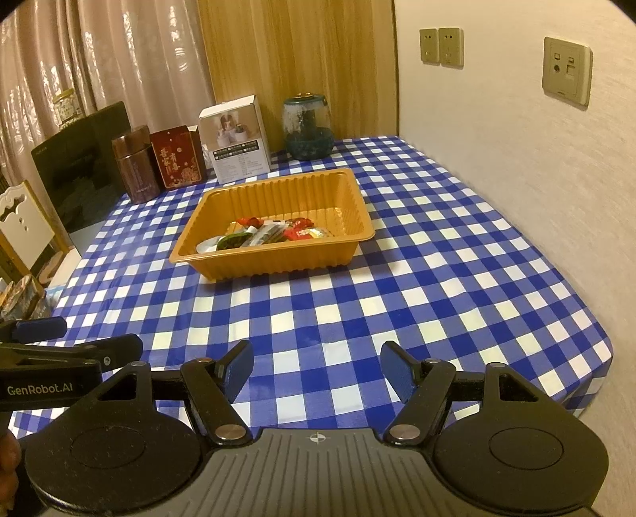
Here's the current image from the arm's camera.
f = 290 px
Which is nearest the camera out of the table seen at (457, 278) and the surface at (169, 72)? The table seen at (457, 278).
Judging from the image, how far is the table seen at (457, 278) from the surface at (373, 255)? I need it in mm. 124 mm.
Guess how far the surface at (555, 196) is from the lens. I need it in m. 0.323 m.
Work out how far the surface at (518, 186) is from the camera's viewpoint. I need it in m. 0.402 m.
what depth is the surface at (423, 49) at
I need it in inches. 20.3 in.
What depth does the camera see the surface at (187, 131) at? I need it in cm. 60.5 cm.
